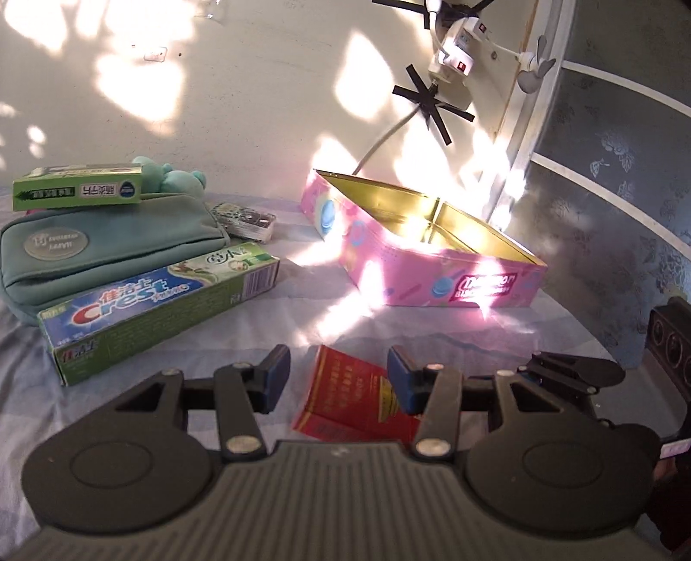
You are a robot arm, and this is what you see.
[request] What's the straight distance from the foil blister pack at (244, 219) over to the smaller green carton at (77, 189)?
A: 19.8 centimetres
B: 10.7 centimetres
[reply] A
[request] Which one is more in the foreground, the foil blister pack at (244, 219) or the pale blue bedsheet at (79, 404)?
A: the foil blister pack
B: the pale blue bedsheet
[reply] B
[request] Range to the teal fabric zip pouch at (95, 250)?
A: 38.4 centimetres
B: 19.9 centimetres
[reply] B
[request] The mint plush toy at (172, 177) is how far from the camera?
A: 33.0 centimetres
B: 53.1 centimetres
[reply] A
